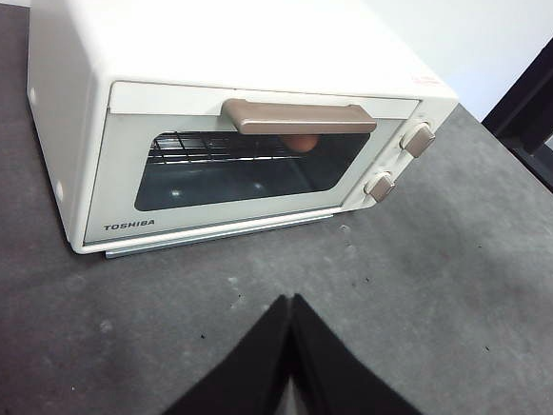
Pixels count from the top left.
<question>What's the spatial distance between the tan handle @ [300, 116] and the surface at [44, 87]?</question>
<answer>about 22.2 cm</answer>
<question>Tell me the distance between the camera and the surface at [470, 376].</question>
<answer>about 47.8 cm</answer>
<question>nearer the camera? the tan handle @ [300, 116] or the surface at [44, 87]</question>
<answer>the tan handle @ [300, 116]</answer>
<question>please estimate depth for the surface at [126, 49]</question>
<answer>about 26.4 cm</answer>
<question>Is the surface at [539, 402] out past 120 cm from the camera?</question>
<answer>nope</answer>
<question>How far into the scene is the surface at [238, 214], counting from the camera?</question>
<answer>about 43.3 cm</answer>
